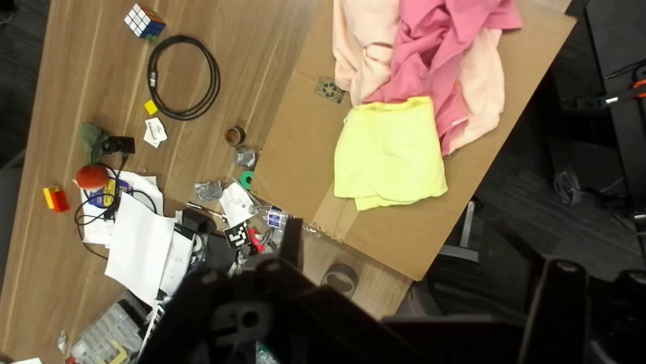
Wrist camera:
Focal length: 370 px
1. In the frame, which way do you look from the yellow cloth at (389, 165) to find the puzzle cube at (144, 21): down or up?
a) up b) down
a
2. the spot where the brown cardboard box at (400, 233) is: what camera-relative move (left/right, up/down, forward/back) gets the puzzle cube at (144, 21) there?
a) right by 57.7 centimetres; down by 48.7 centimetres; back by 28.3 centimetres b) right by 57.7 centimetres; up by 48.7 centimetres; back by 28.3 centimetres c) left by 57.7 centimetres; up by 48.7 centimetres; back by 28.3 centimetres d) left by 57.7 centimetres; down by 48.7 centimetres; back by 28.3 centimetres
a
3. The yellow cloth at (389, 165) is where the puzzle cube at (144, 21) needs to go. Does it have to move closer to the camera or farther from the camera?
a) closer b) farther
a
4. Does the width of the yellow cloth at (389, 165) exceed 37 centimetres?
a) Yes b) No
b
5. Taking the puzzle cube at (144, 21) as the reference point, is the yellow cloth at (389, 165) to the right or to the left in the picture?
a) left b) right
b
